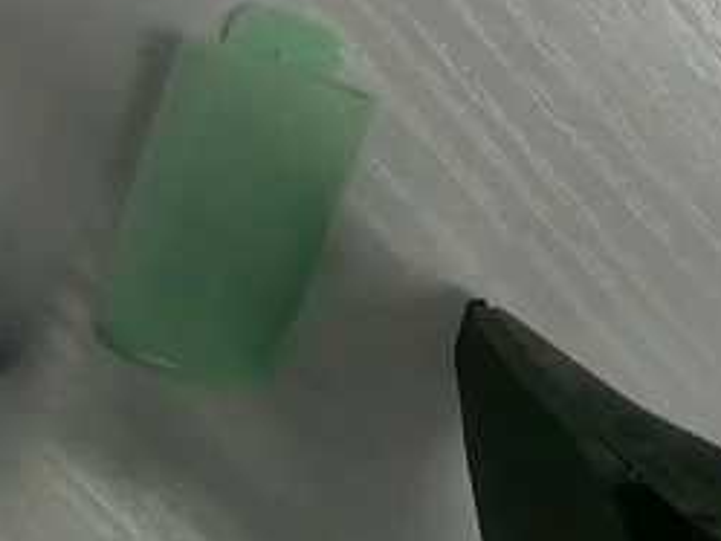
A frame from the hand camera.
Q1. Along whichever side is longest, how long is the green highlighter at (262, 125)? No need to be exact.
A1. Physically, the green highlighter at (262, 125) is about 5 cm in length.

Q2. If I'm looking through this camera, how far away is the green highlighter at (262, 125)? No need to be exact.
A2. The green highlighter at (262, 125) has a depth from the camera of 14 cm.

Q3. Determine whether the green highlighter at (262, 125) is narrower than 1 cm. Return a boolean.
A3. false

